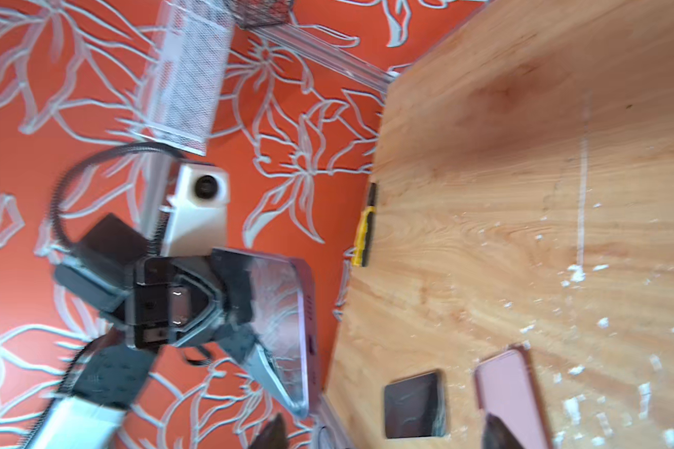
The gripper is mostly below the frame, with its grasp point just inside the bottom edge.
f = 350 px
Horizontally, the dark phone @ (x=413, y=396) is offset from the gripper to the right.
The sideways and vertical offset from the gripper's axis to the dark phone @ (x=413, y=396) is 4.5 cm right and 31.2 cm down.
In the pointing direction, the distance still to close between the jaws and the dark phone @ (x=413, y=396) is 27.3 cm.
